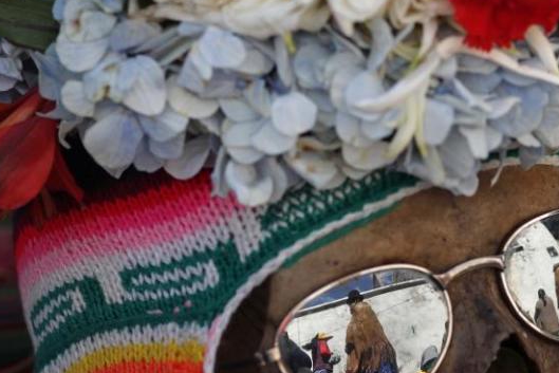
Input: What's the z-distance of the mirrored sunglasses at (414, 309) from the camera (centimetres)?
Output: 66.9 cm
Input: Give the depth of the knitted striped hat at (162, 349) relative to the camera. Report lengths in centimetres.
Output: 69.8 cm
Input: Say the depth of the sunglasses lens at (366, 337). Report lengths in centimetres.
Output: 66.4 cm
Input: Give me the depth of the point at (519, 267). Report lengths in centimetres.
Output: 68.7 cm
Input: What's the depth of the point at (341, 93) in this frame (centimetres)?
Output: 63.4 cm
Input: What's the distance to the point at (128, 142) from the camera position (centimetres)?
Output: 65.6 cm
